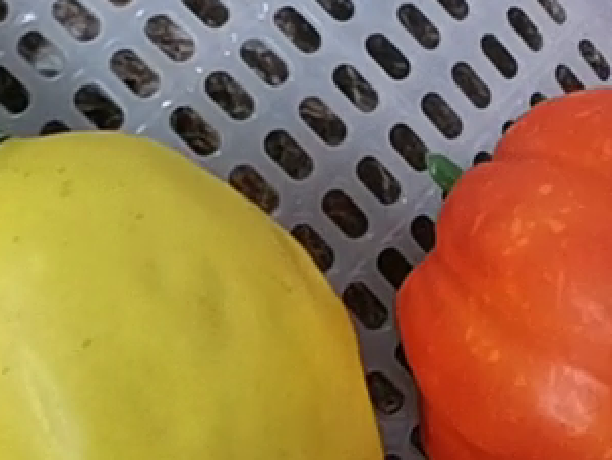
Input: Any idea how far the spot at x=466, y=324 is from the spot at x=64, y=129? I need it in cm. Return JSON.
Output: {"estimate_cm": 8.2}
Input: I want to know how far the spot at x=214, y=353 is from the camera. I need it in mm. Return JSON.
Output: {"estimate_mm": 83}
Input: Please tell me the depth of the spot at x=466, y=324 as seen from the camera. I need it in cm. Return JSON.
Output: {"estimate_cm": 9.2}
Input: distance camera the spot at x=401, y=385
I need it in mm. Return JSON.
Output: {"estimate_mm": 140}
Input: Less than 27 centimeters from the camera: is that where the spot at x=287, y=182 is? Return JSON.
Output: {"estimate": true}
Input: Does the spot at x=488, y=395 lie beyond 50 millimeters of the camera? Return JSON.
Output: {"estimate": true}
